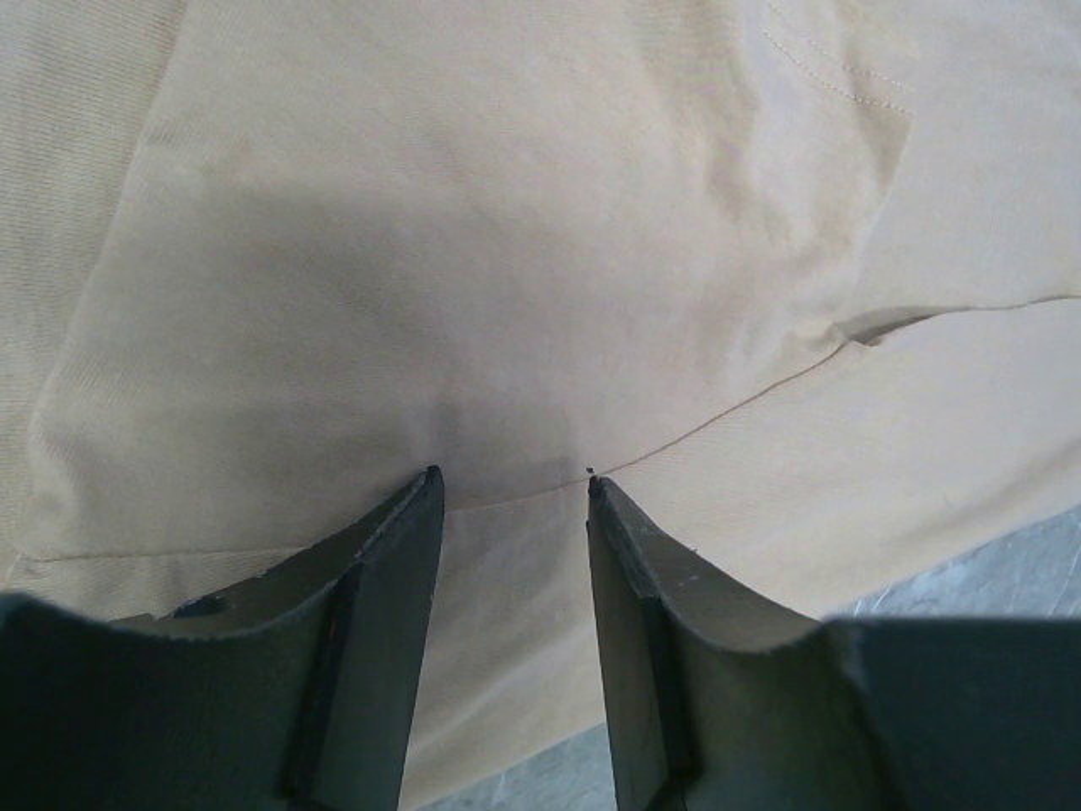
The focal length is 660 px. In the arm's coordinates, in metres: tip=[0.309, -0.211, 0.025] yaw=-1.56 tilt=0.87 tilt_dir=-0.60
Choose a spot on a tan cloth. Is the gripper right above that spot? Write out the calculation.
Tan cloth: at (516, 245)
Going straight down, the gripper lands at: (481, 472)
Error right in the image: about 0.008 m
Error up in the image: about 0.054 m
Image right, in the arm's axes = (cos(yaw), sin(yaw)) = (cos(-1.56), sin(-1.56)) = (0.011, -1.000)
Image up, in the arm's axes = (-sin(yaw), cos(yaw)) = (1.000, 0.011)
Move = error right * image right + error up * image up = 0.008 * (0.011, -1.000) + 0.054 * (1.000, 0.011) = (0.054, -0.007) m
Goal = tip + move = (0.309, -0.211) + (0.054, -0.007) = (0.363, -0.218) m
Distance to move = sqrt(0.054^2 + (-0.007)^2) = 0.054 m
Lined up (within 0.02 m)? 0.054 >= 0.02, so no
